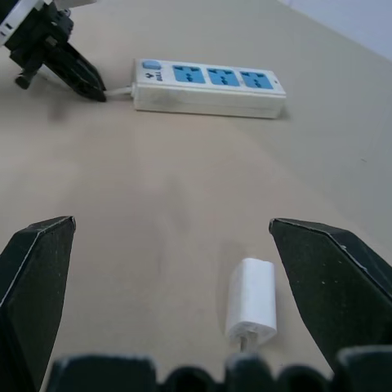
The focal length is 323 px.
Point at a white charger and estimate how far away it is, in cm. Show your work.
Position in the image: (251, 308)
Opposite edges: (251, 258), (251, 351)
Size in pixels = 351 - 258 = 93 px
Physical size ≈ 5.8 cm
Depth = focal length × physical size / size in pixels = 323 × 5.8 / 93 = 20.1 cm
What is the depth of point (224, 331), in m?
0.210
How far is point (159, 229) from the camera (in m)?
0.255
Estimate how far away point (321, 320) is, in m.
0.076
